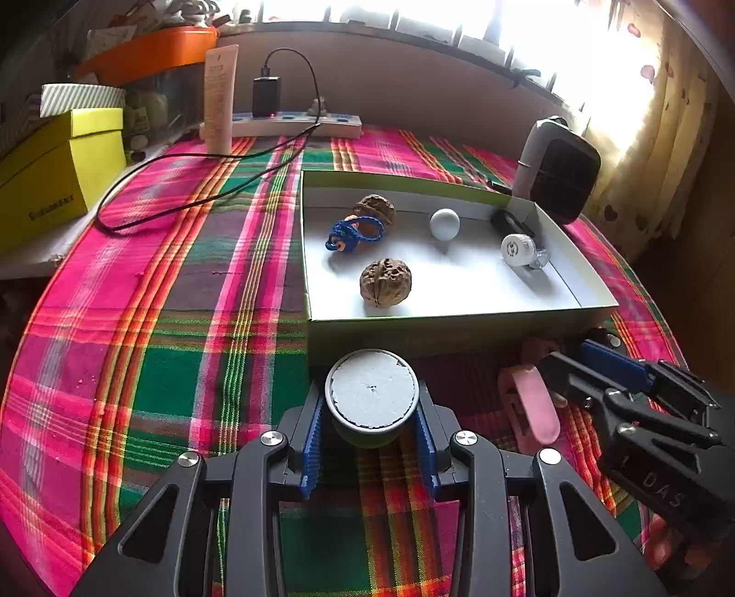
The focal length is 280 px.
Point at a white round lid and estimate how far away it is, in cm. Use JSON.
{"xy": [371, 390], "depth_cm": 9.8}
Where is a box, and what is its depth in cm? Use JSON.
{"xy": [468, 301], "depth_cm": 18.1}
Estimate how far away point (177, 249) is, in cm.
16.9
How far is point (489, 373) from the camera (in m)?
0.149
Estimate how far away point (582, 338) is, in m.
0.180
